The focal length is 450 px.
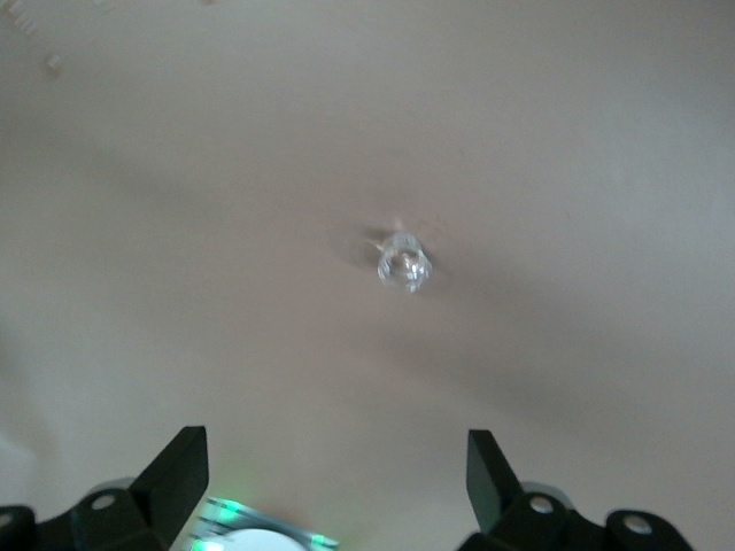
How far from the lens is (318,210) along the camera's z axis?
47.5cm

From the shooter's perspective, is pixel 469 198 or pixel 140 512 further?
pixel 469 198

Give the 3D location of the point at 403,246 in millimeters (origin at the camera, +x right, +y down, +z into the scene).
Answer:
(36, -34, 480)

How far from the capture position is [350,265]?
495 mm

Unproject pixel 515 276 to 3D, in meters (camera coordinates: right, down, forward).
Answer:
(0.160, -0.001, 0.491)

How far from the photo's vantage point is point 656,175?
446 mm

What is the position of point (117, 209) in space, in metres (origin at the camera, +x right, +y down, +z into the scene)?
(-0.277, -0.075, 0.484)

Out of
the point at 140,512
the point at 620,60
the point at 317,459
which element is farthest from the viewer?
the point at 317,459

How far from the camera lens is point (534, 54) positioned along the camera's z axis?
41.3cm

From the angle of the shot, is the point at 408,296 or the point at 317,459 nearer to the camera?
the point at 408,296

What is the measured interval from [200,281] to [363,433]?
10.97 inches

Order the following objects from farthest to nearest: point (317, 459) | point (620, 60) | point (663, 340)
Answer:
point (317, 459) → point (663, 340) → point (620, 60)

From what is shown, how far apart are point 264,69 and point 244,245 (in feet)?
0.60

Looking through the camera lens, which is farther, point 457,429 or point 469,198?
point 457,429

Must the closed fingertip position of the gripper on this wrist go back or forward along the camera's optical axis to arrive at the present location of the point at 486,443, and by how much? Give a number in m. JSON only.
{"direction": "back", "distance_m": 0.030}

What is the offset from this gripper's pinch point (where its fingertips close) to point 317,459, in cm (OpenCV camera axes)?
(-6.0, 18.5, 42.9)

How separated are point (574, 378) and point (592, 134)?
281mm

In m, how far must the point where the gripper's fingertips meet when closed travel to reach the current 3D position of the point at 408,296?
0.35

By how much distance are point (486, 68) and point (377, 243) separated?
20.3 centimetres

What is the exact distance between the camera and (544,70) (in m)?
0.42

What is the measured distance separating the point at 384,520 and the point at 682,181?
0.56 meters

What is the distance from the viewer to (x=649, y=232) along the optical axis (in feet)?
1.53

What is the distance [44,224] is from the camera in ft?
1.62

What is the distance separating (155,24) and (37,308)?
359 mm

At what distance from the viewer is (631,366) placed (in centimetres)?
52.3

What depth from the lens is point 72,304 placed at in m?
0.53

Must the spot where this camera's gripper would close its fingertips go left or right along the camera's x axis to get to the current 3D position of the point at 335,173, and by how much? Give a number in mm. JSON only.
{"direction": "left", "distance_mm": 25}
